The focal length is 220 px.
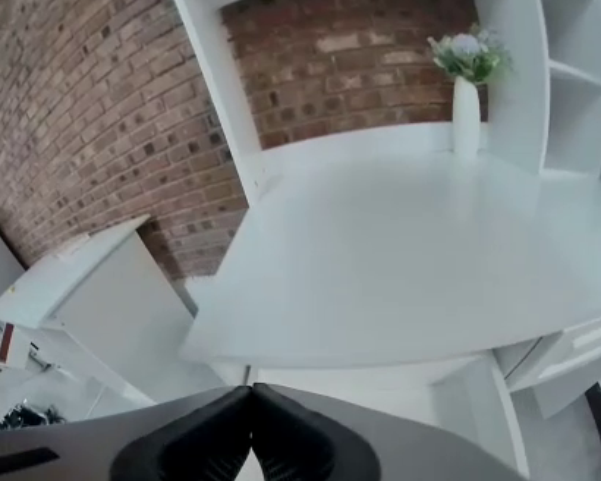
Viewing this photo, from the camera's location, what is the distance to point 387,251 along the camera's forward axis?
0.880 feet

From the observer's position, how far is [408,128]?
58.0cm

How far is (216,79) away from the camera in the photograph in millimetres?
358

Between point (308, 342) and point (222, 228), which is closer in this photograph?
point (308, 342)

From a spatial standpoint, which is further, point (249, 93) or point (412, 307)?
point (249, 93)

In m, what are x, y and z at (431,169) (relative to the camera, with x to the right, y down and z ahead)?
(0.297, -0.163, 0.479)

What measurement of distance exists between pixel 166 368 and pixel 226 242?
62.0 cm

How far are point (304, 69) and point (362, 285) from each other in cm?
63.8

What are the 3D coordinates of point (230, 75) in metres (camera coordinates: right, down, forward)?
(-0.142, -0.389, 0.445)

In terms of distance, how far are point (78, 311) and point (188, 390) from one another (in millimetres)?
677

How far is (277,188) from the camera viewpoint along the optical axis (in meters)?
0.542

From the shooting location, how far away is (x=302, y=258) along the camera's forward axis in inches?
11.10

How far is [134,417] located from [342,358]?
153mm

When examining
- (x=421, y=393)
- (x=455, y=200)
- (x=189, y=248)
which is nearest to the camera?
(x=421, y=393)

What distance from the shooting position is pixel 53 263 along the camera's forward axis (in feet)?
2.226

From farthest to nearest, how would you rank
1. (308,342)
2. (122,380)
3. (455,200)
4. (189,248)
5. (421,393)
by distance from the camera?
1. (189,248)
2. (122,380)
3. (455,200)
4. (421,393)
5. (308,342)

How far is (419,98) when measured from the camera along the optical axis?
23.82 inches

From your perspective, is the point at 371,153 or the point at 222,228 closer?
the point at 371,153

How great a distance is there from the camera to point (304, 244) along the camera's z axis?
1.016ft

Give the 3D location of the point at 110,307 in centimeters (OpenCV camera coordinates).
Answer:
(-61.9, 20.7, 53.6)

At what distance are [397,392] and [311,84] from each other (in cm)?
74.9

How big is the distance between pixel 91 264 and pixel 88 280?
0.056 metres

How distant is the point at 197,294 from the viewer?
104.1 centimetres
